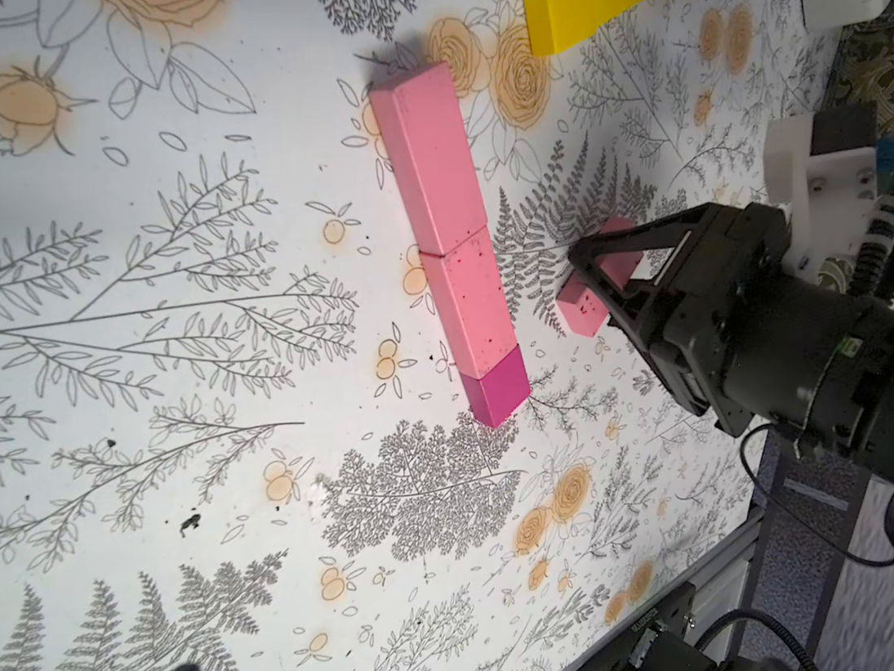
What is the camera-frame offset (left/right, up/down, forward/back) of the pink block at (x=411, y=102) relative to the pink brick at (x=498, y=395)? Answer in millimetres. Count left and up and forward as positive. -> (34, 98, -74)
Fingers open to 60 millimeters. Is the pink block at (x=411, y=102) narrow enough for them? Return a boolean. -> True
